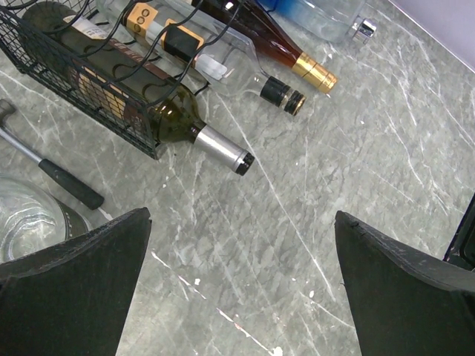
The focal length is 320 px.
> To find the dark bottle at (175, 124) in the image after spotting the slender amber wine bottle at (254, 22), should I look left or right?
left
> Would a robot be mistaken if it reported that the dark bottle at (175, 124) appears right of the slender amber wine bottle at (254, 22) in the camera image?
yes
